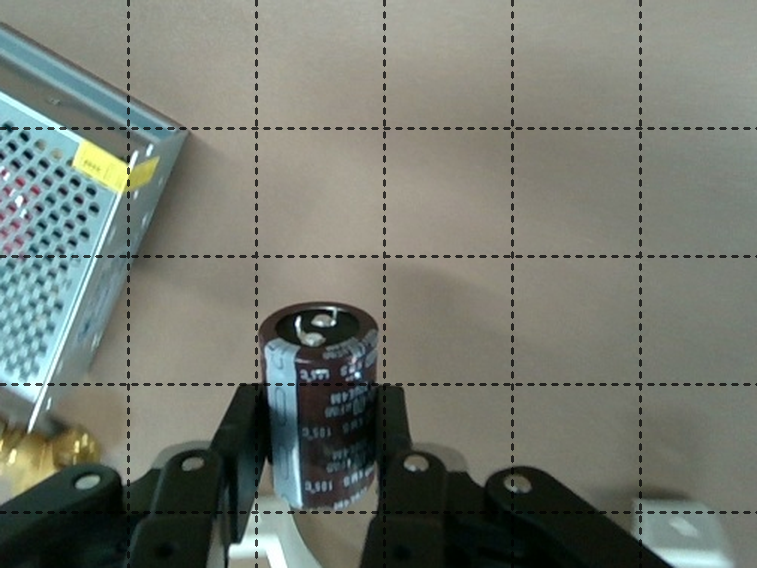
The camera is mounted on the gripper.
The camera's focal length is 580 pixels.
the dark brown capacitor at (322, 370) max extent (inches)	2.1
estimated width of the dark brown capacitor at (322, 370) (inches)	1.1
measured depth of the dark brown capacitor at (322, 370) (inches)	5.4
